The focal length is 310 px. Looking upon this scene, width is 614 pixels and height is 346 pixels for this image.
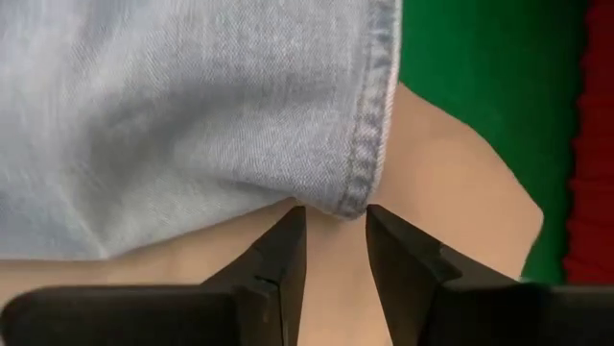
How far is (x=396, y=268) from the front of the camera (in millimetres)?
82

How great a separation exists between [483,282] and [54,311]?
0.216ft

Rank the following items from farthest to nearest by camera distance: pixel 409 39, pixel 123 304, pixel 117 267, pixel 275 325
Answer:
1. pixel 409 39
2. pixel 117 267
3. pixel 275 325
4. pixel 123 304

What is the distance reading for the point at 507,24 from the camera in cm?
20.7

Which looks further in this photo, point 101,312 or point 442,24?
point 442,24

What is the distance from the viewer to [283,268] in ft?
0.207

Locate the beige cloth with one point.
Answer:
[451, 193]

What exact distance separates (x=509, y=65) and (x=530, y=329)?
22.4 cm

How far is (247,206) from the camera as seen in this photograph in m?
0.126

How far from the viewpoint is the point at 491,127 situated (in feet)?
0.692

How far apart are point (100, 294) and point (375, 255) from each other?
0.079 m

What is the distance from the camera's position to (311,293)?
0.149 m

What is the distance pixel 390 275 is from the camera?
3.41 inches

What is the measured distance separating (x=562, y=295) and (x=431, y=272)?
0.030 m

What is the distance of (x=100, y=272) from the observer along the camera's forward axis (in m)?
0.129

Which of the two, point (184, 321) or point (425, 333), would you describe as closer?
point (184, 321)

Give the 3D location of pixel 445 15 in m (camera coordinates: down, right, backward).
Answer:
(-0.098, 0.086, -0.190)

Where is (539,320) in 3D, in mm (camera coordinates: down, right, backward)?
(18, 29, -38)
